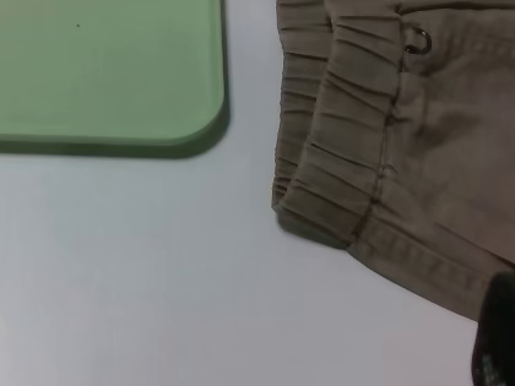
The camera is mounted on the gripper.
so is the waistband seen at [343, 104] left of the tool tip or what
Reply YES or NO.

NO

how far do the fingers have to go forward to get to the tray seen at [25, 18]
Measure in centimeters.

Still 33 centimeters.

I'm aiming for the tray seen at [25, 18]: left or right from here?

Left, no doubt.

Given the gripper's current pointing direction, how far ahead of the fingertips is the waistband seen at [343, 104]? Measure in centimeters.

The waistband seen at [343, 104] is 27 centimeters ahead.

